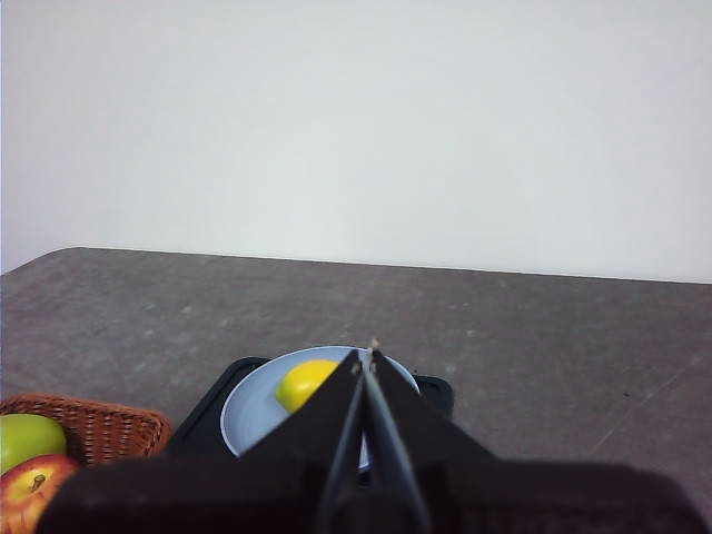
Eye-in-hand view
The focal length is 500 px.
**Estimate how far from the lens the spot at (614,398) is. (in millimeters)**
525 mm

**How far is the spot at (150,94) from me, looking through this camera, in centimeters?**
84 cm

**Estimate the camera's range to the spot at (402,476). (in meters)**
0.08 m

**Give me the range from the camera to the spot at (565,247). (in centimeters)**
77 cm

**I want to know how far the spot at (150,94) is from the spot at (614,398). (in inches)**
32 in

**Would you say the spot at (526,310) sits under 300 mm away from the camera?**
no

